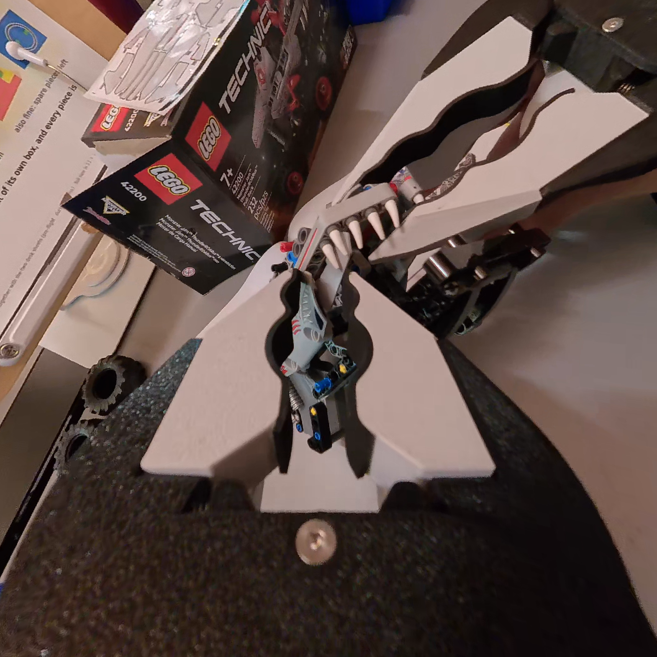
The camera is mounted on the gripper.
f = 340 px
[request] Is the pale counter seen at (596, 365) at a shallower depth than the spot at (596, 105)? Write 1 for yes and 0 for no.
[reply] 0
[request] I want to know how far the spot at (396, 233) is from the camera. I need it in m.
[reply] 0.134 metres
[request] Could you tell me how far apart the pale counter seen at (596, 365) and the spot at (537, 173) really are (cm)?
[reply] 14.7 centimetres
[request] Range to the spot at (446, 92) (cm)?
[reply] 13.4 centimetres
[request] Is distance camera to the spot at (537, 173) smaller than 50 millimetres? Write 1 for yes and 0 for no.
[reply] 0
